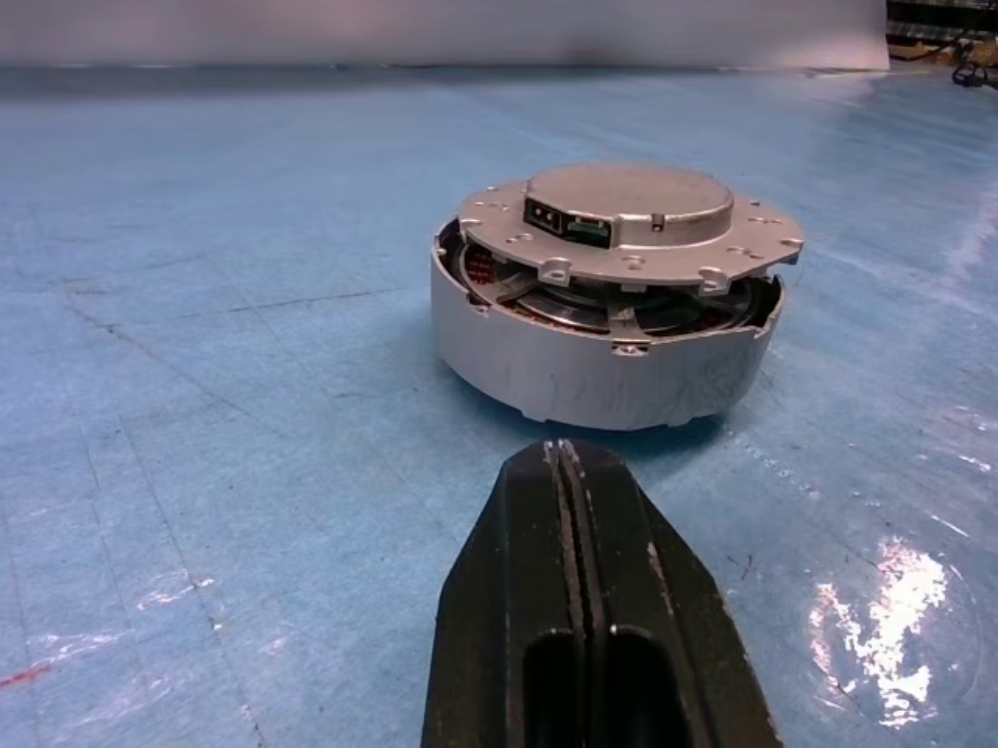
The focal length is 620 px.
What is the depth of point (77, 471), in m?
0.13
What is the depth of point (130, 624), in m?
0.10
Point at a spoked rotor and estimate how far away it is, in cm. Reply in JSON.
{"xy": [616, 312], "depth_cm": 13.8}
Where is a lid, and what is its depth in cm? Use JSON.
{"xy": [630, 217], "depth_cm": 14.0}
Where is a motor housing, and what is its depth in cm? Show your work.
Location: (577, 366)
Endpoints: (431, 297), (783, 297)
Size in pixels = 783 - 431 = 352 px
Physical size ≈ 8.3 cm
Depth = focal length · physical size / size in pixels = 620 · 8.3 / 352 = 14.6 cm
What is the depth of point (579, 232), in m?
0.14
